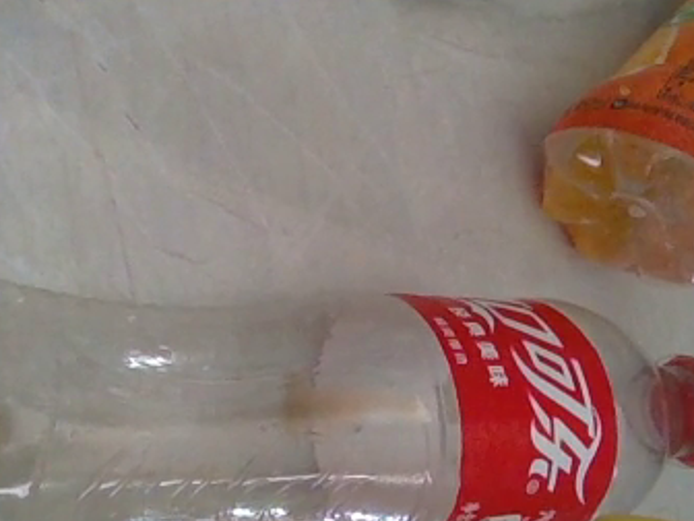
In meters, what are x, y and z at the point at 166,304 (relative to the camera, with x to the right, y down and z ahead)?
(-0.046, 0.011, 0.204)

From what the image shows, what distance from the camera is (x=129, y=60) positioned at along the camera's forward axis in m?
0.202

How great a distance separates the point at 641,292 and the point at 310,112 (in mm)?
139

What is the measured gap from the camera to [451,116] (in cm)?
25.7

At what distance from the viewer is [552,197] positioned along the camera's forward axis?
26.4 centimetres

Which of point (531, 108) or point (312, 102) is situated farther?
point (531, 108)

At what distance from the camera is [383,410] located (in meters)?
0.170

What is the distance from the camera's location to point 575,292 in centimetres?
28.0

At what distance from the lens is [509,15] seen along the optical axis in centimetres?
27.1

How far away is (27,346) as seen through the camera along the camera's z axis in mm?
152

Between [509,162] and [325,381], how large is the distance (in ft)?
0.407

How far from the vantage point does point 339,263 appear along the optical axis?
0.233 meters

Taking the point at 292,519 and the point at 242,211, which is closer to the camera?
the point at 292,519

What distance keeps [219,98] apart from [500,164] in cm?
9.7

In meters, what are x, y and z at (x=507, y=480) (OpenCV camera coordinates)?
(0.033, 0.047, 0.180)

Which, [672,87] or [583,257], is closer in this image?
[672,87]

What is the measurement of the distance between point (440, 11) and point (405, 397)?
136 millimetres
